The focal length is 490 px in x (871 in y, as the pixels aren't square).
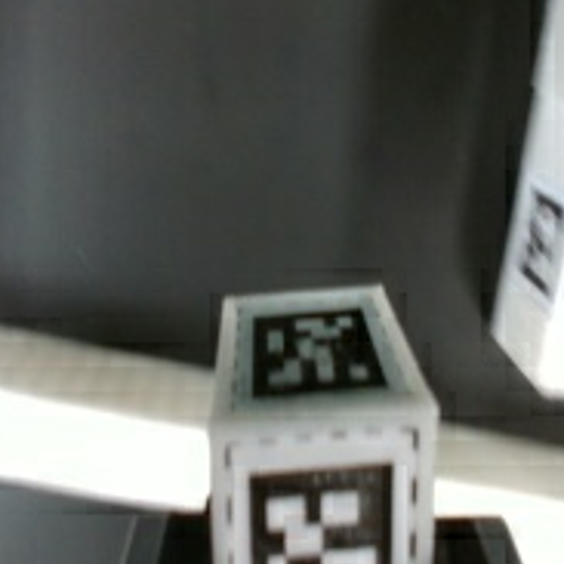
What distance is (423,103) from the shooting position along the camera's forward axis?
0.192 m

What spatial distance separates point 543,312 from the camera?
18.7 centimetres

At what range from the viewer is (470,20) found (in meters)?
0.187

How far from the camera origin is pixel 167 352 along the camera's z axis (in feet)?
0.676

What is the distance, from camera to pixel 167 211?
0.195 metres

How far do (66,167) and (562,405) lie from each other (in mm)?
219

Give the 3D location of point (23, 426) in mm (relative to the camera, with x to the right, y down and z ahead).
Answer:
(-97, 31, 184)

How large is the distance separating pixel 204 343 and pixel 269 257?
0.035m

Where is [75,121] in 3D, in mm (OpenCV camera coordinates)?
(-79, -34, 187)

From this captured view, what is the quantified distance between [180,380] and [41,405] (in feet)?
0.167

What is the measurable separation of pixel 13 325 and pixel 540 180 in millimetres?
213

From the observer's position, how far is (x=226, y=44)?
7.27 inches

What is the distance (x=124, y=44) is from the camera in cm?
18.3

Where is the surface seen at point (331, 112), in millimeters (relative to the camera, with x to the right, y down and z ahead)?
(19, -37, 191)

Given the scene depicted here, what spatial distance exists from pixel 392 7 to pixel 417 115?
2.6cm

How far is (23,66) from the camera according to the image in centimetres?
18.3

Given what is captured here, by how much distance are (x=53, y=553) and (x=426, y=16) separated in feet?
0.666

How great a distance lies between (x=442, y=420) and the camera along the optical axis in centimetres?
21.8

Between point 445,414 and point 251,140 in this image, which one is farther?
point 445,414

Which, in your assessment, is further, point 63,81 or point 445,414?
point 445,414
